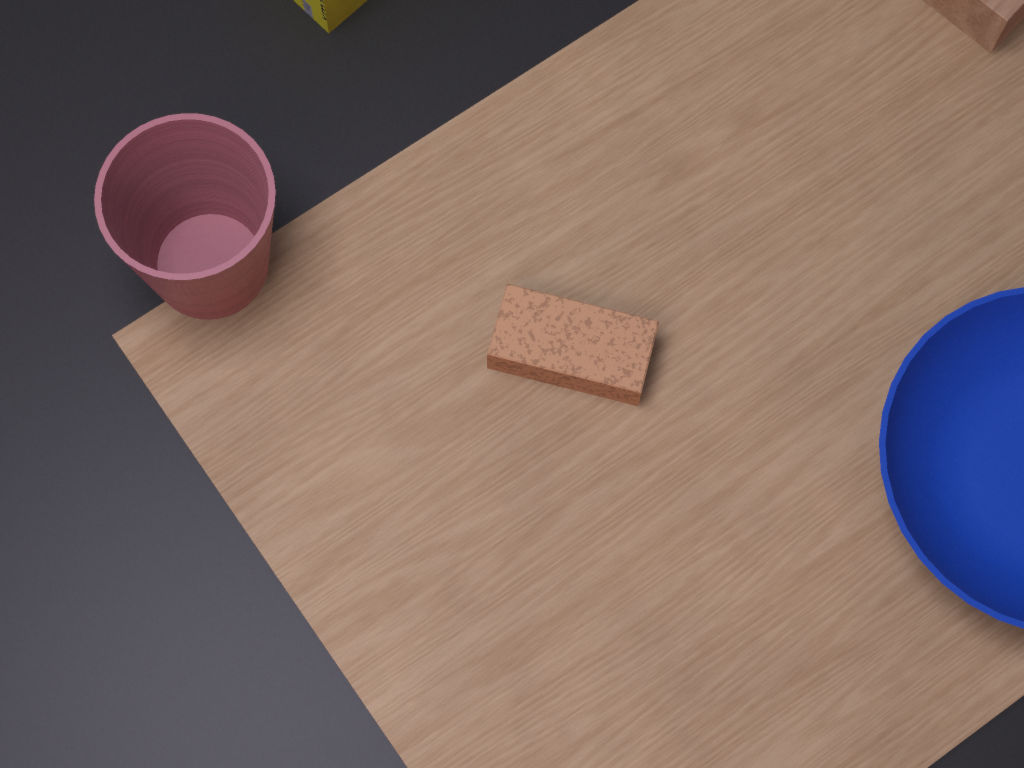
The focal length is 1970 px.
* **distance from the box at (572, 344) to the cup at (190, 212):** 7.8 inches
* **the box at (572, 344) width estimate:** 1.6 inches
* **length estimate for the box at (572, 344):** 2.9 inches
